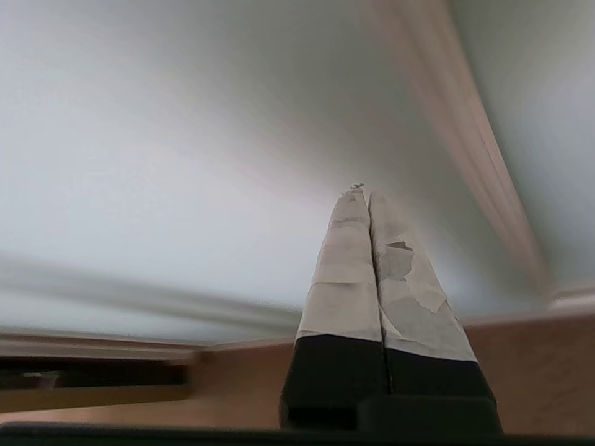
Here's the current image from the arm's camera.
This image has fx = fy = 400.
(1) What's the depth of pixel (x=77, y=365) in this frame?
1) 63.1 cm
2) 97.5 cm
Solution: 2) 97.5 cm
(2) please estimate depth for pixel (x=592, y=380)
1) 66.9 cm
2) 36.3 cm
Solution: 1) 66.9 cm
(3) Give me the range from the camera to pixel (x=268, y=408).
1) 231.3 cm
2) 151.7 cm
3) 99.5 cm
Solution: 3) 99.5 cm
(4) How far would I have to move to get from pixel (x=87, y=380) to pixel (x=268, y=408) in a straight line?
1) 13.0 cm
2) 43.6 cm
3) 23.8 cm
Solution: 2) 43.6 cm
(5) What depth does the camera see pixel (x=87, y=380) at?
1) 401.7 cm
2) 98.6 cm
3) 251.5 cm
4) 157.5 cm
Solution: 2) 98.6 cm
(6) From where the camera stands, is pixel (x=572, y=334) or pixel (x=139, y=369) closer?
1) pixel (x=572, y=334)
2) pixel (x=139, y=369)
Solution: 1) pixel (x=572, y=334)
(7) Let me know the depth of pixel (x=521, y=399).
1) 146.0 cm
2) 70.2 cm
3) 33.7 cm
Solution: 2) 70.2 cm
